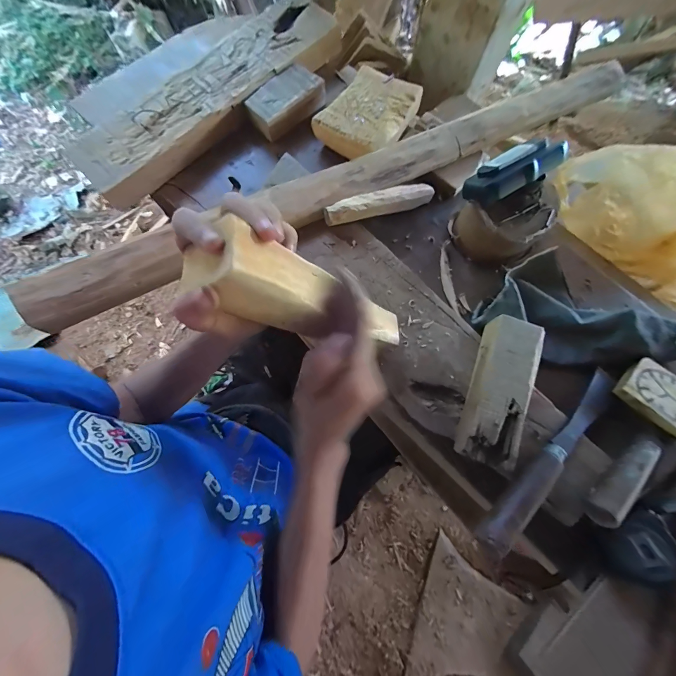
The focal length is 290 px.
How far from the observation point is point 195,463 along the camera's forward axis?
0.28m

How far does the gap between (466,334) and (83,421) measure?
37.9 cm

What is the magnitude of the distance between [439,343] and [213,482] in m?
0.29

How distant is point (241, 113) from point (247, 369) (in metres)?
0.40

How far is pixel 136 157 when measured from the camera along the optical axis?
407 millimetres

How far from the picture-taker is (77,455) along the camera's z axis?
0.19 meters

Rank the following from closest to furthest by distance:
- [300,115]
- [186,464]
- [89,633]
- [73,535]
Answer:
[89,633] → [73,535] → [186,464] → [300,115]

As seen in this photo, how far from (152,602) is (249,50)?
0.66 meters

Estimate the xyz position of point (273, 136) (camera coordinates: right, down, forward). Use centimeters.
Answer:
(-9.9, -30.7, 44.5)

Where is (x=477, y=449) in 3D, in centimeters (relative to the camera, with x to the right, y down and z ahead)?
(14.1, 11.2, 29.4)

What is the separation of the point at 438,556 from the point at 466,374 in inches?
36.19

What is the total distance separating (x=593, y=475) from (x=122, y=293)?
1.864 ft

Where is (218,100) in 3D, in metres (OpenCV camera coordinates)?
(-0.177, -0.351, 0.431)

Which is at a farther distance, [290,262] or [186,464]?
[186,464]

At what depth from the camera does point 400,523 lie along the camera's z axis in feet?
3.21

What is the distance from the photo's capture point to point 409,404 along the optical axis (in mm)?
338

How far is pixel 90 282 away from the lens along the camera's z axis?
334mm

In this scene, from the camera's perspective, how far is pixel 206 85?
43.7 cm

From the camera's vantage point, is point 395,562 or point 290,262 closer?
point 290,262

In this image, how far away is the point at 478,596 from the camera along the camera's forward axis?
36.29 inches

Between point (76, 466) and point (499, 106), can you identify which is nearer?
point (76, 466)

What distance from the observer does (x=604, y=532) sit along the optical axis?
11.71 inches

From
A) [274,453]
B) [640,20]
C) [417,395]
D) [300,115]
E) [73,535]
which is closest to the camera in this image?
[73,535]
